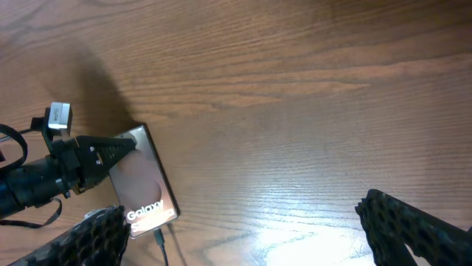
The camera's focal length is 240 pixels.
<question>Can you confirm the phone lies to the right of the end effector?</question>
<answer>nope</answer>
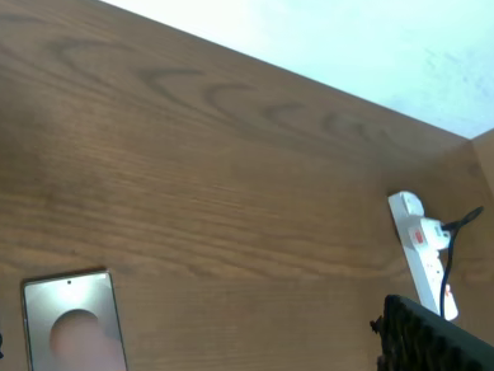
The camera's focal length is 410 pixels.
<question>Can you confirm the phone lies to the right of the end effector?</question>
<answer>nope</answer>
